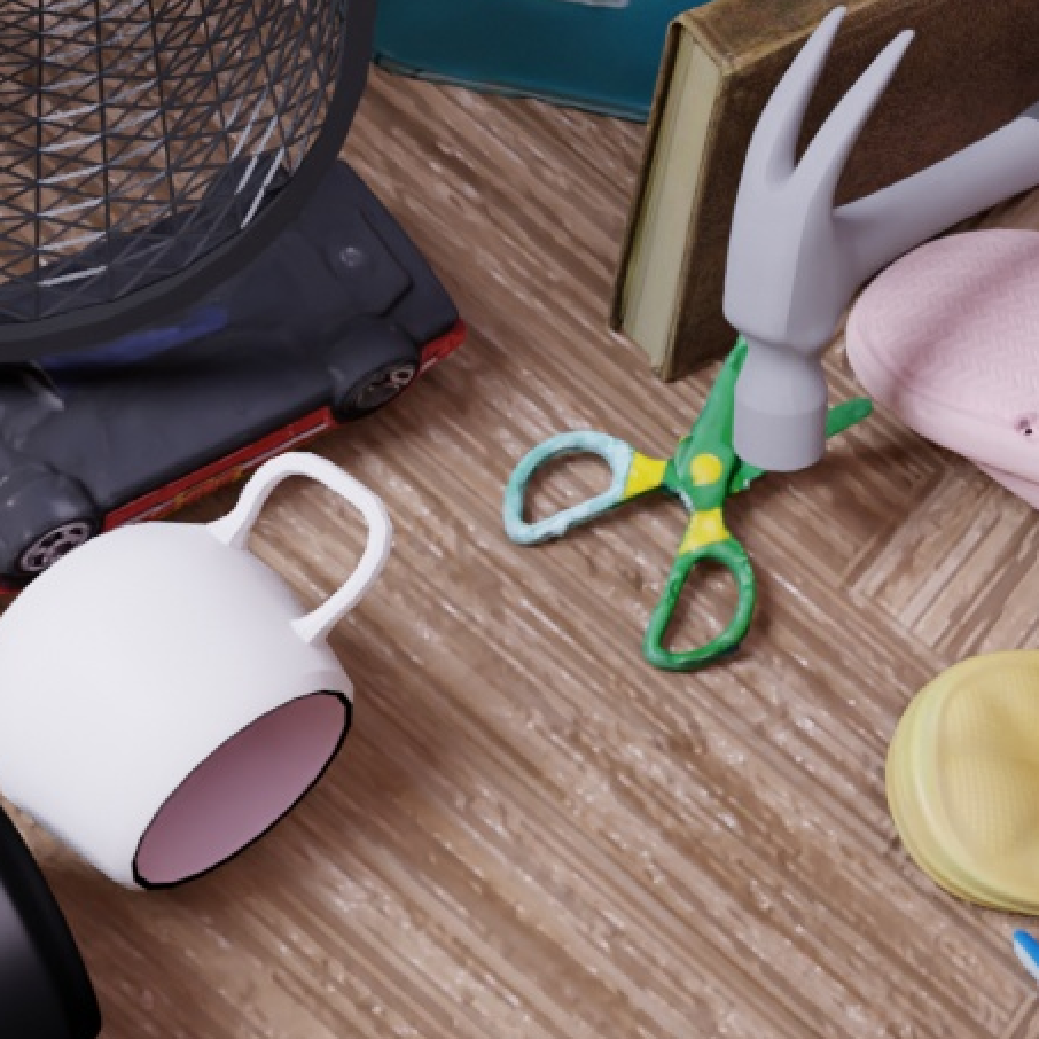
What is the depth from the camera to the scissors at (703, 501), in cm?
66.4
